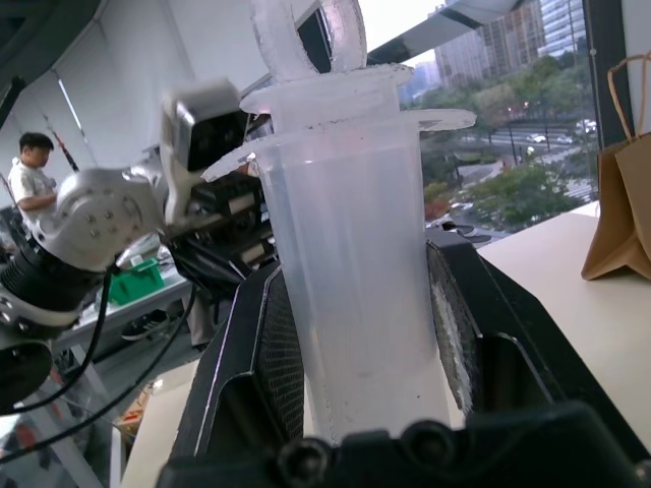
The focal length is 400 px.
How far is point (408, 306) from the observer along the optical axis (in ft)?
0.28

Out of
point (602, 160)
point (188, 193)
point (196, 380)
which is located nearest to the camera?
point (196, 380)

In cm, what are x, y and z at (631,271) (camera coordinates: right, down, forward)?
(38.8, 3.5, 49.7)

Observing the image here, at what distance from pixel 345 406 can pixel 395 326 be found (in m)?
0.02

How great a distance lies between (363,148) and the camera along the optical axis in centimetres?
7.4

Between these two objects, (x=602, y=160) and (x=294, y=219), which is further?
(x=602, y=160)

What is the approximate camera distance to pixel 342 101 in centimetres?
7.5

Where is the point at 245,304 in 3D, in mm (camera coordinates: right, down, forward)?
(-15, 12, 79)

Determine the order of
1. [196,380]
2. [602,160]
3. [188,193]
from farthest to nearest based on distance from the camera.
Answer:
1. [602,160]
2. [188,193]
3. [196,380]

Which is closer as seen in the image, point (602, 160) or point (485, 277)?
point (485, 277)

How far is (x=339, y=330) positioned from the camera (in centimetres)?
8.5

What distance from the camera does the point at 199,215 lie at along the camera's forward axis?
0.25 meters

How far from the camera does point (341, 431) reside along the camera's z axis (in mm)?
94

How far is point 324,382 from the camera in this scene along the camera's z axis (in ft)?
0.30

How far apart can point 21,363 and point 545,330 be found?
357 millimetres

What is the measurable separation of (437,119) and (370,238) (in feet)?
0.09

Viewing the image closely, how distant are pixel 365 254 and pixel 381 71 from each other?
3.5 centimetres

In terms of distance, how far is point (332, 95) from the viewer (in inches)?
2.95

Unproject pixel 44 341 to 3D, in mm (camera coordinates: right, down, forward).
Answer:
(-207, 73, 299)

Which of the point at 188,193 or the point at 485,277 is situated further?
the point at 188,193

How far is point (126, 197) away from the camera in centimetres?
26.4

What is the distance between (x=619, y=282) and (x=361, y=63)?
0.54 meters

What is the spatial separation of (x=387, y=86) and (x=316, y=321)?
49 mm
